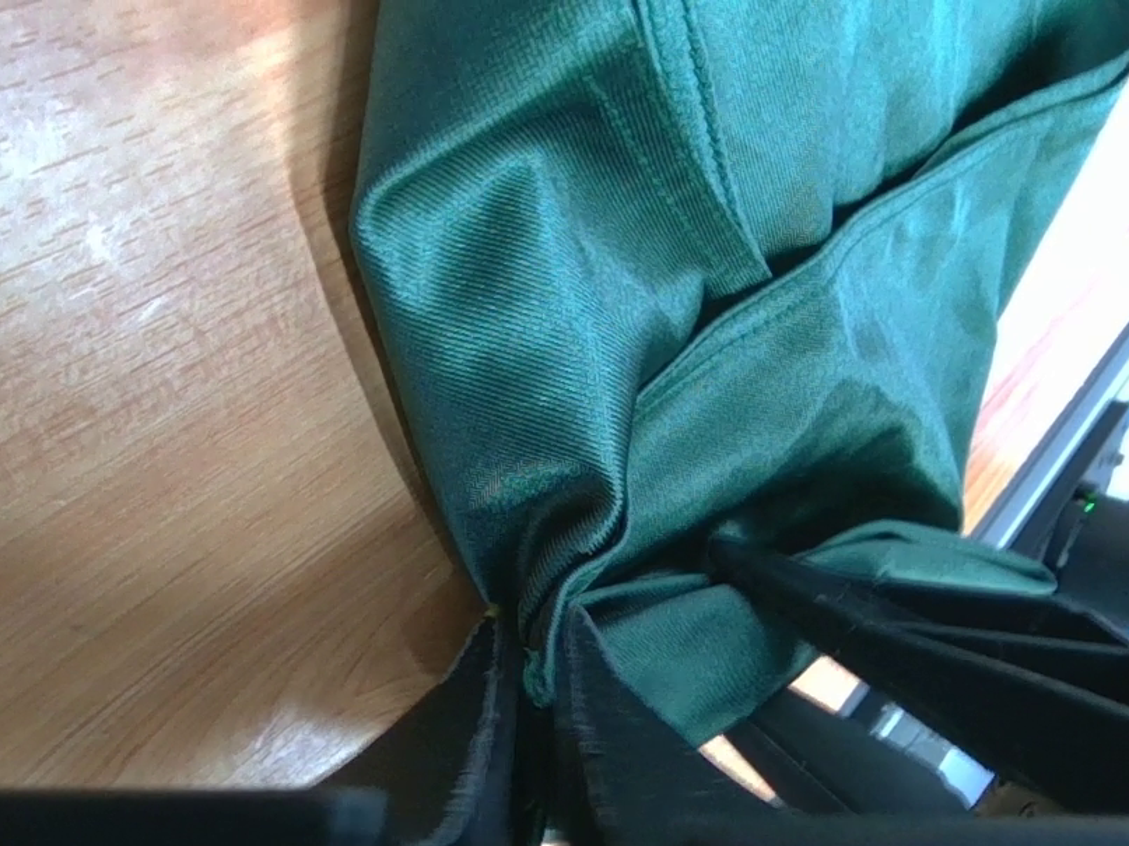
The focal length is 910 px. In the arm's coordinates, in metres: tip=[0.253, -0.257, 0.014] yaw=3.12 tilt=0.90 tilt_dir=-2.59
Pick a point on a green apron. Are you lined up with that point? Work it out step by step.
Green apron: at (705, 200)
Spot straight below the gripper: (498, 607)
Error right in the image ≈ 0.037 m
Error up in the image ≈ 0.064 m
Image right, in the arm's axes = (cos(yaw), sin(yaw)) = (cos(3.12), sin(3.12)) = (-1.000, 0.022)
Image up, in the arm's axes = (-sin(yaw), cos(yaw)) = (-0.022, -1.000)
Move = error right * image right + error up * image up = 0.037 * (-1.000, 0.022) + 0.064 * (-0.022, -1.000) = (-0.038, -0.063) m
New position = tip + move = (0.253, -0.257) + (-0.038, -0.063) = (0.215, -0.320) m
Distance to move = sqrt((-0.038)^2 + (-0.063)^2) = 0.074 m
Lined up (within 0.02 m)? 0.074 >= 0.02, so no
